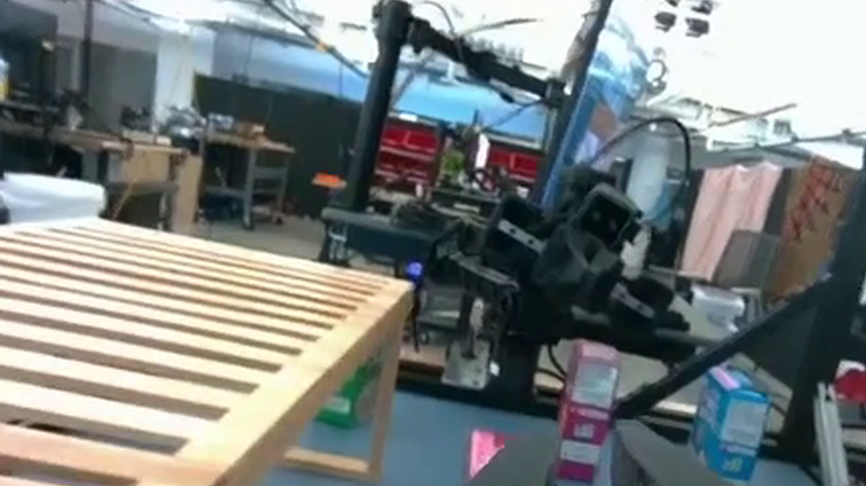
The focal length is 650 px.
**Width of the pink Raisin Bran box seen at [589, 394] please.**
approx. 4.5 cm

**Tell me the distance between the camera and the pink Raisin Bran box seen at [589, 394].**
approx. 60.8 cm

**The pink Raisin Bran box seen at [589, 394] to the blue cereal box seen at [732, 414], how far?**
approx. 13.1 cm

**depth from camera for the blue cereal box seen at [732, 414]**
approx. 59.3 cm

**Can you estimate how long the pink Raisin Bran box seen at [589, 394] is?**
approx. 13.0 cm

